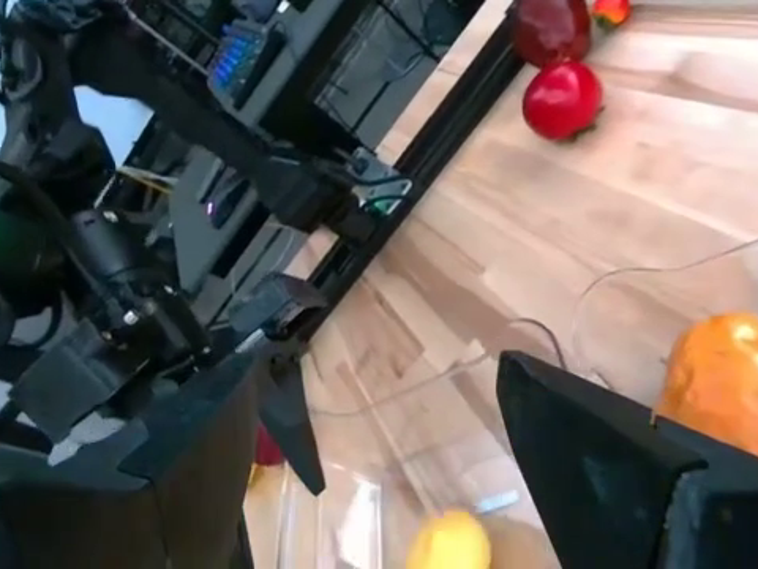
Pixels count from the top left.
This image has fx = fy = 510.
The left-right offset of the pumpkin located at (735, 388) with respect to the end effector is 191 millimeters to the right.
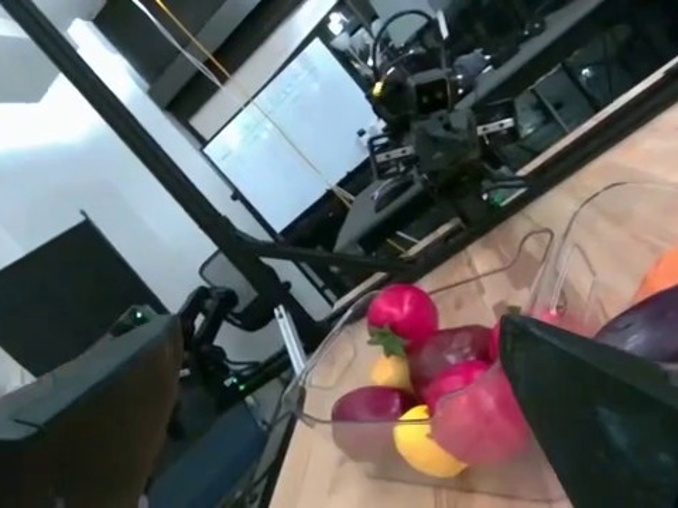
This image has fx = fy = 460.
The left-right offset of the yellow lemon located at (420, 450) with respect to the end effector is 77 millimeters to the right.
